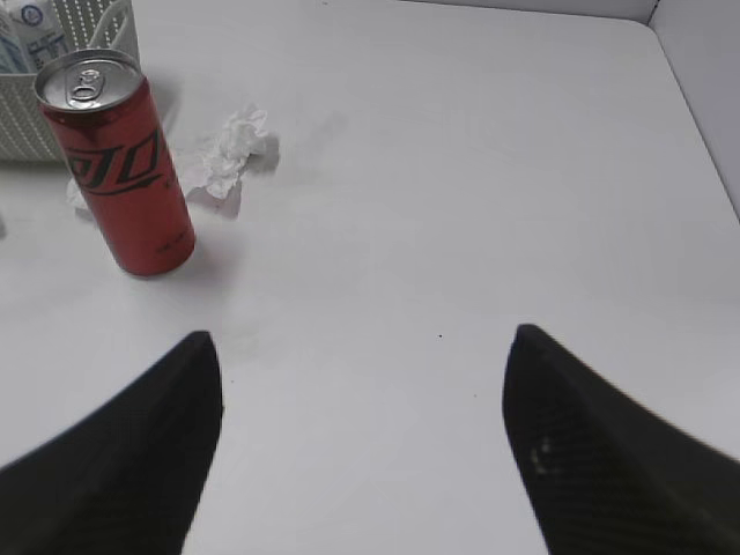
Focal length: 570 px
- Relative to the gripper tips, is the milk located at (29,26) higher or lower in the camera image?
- The milk located at (29,26) is higher in the camera image.
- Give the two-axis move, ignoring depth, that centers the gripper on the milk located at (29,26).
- 229mm left and 55mm up, then it's aligned.
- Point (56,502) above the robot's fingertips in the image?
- No.
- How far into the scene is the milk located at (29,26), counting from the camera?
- Roughly 399mm.
